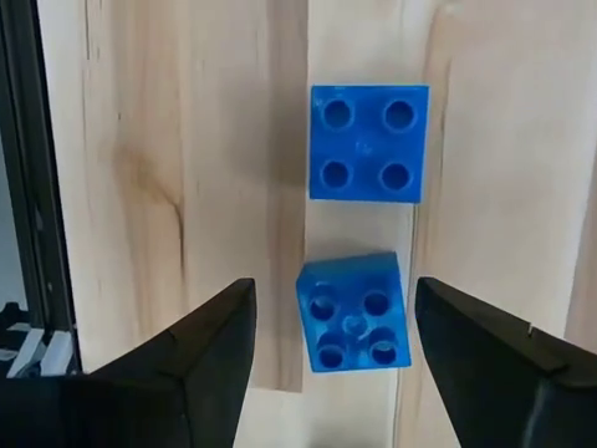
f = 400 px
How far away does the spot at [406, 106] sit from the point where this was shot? ~0.104 metres.
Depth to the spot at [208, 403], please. ~0.069 metres.
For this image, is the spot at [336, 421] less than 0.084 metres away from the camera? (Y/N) N.
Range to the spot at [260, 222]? ~0.140 metres.
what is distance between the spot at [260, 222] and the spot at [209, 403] ~0.077 metres.
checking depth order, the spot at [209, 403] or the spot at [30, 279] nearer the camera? The spot at [209, 403].
